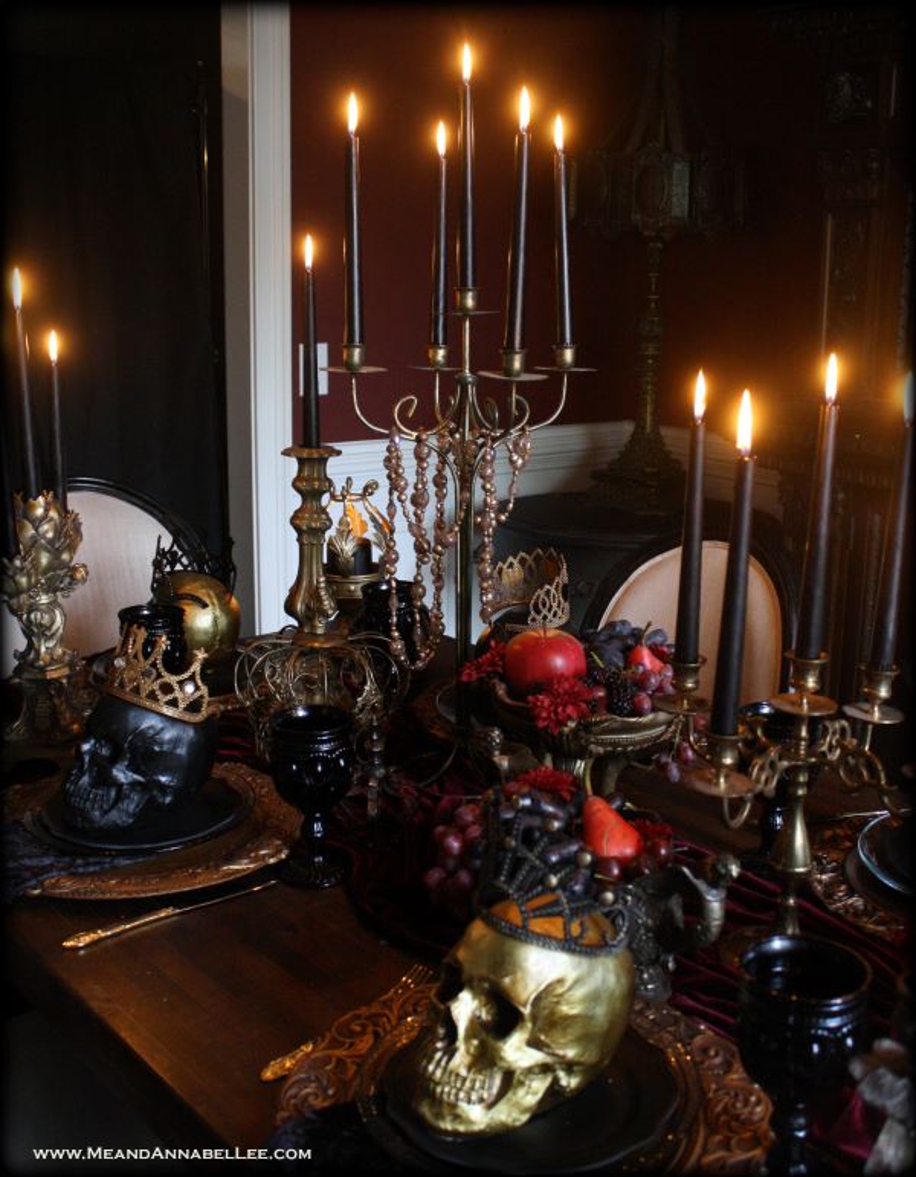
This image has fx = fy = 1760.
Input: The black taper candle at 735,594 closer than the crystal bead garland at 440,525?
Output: yes
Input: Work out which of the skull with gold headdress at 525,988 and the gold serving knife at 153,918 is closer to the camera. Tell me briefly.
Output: The skull with gold headdress is nearer the lens.
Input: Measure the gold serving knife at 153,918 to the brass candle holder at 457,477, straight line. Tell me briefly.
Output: Roughly 0.57 metres.
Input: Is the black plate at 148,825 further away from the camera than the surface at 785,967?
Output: yes
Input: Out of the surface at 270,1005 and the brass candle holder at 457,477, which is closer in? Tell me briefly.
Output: The surface at 270,1005 is closest.
